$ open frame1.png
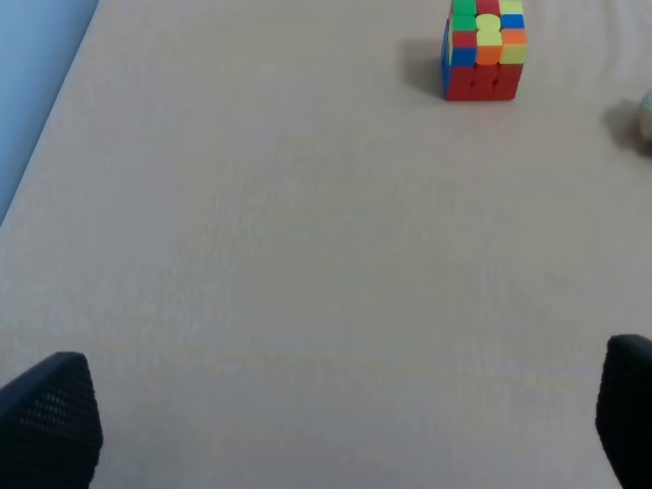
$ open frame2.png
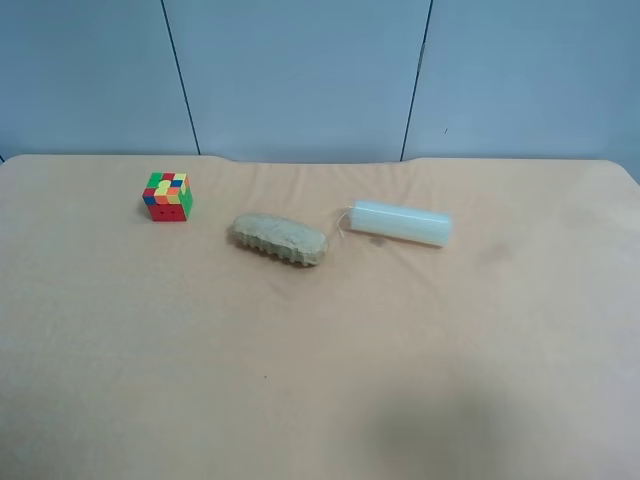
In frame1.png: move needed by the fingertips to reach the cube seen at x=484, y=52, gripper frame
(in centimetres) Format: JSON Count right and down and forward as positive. {"right_cm": 11.5, "down_cm": -1.9, "forward_cm": 37.9}
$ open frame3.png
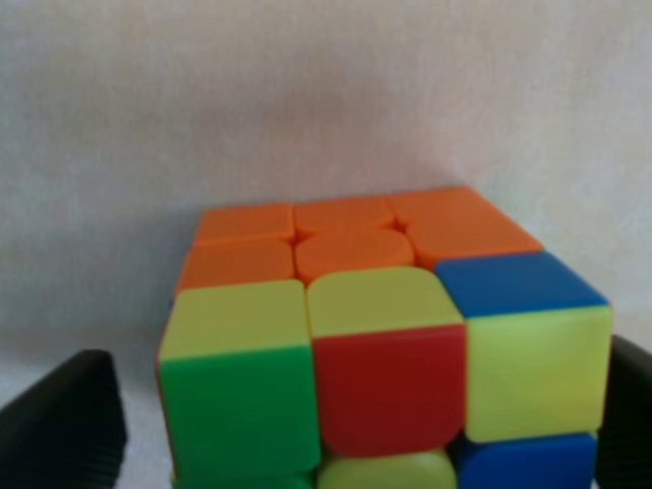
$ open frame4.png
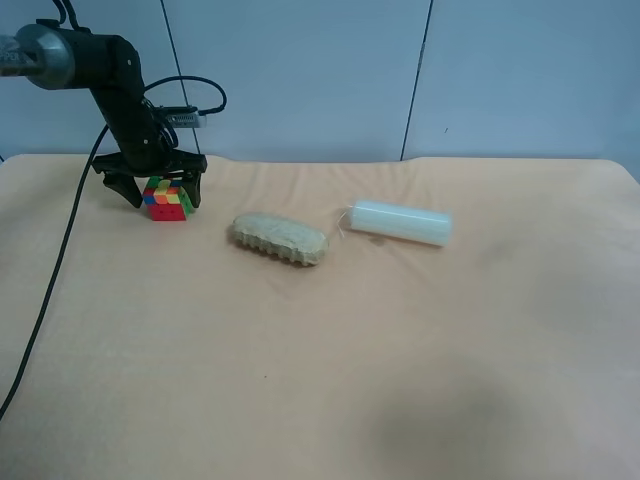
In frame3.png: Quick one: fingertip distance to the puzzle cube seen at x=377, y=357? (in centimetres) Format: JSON {"value_cm": 4.1}
